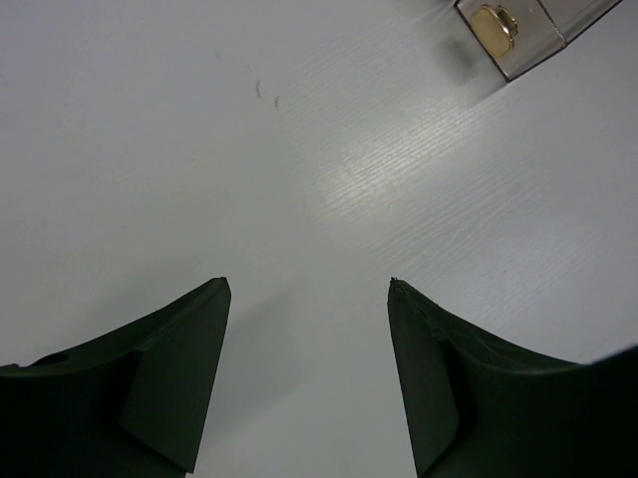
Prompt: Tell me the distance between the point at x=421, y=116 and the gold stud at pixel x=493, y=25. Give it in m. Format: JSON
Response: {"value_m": 0.078}

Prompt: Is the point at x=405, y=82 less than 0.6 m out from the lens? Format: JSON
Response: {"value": true}

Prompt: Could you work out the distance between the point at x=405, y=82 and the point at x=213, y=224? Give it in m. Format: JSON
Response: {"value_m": 0.187}

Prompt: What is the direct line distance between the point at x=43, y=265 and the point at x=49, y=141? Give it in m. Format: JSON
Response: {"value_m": 0.091}

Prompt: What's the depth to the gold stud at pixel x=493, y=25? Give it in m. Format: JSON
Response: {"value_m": 0.274}

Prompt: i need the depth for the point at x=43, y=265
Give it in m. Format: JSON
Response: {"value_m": 0.284}

